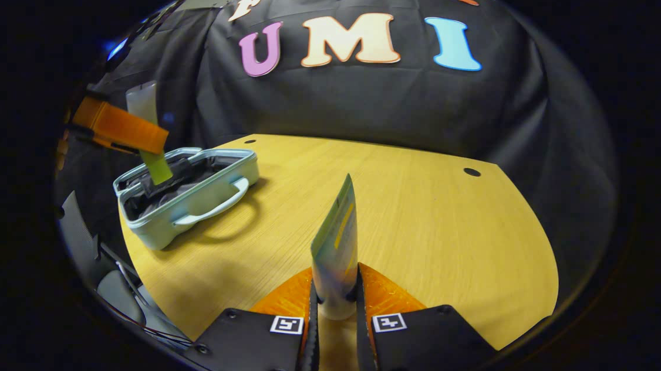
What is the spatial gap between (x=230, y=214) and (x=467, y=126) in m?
0.743

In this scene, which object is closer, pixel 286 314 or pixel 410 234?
pixel 286 314

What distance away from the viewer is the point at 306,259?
232 mm

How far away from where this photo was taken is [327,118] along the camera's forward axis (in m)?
0.649

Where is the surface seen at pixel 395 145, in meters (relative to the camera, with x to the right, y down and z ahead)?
(0.234, -0.165, 0.628)

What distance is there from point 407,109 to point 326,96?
0.291 meters

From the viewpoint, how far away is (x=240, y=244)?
0.819 feet

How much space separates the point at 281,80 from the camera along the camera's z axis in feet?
1.953

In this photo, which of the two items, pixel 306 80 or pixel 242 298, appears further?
pixel 306 80

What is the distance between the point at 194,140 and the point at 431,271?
3.878 feet

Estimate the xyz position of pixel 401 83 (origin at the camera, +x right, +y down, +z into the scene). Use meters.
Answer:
(0.235, -0.385, 0.503)

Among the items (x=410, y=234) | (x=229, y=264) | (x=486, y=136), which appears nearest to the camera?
(x=229, y=264)

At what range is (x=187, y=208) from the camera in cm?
24.4

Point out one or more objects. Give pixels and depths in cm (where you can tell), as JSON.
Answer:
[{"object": "table", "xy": [429, 232], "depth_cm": 26.5}, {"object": "grey chair", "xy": [116, 288]}, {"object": "green tube", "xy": [337, 244], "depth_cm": 9.5}, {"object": "suitcase", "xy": [207, 194], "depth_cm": 28.1}]

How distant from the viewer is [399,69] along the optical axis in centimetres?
47.9

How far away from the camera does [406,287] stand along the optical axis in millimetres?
183

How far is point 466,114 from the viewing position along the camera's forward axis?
469 millimetres
